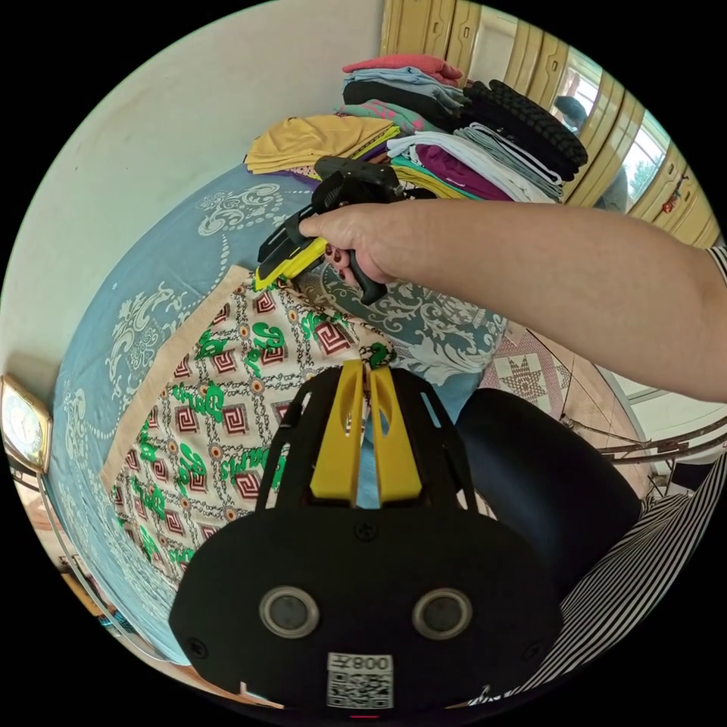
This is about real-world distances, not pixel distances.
- direct distance the point at x=258, y=194–the point at x=228, y=223: 170 millimetres
- distance from the point at x=202, y=354 to the point at x=196, y=374: 44 millimetres
- distant one of the point at x=553, y=386, the point at x=228, y=223: the point at x=553, y=386
- nearest pick (the point at x=258, y=194, the point at x=196, y=374): the point at x=196, y=374
- the point at x=485, y=478 depth value: 298 millimetres
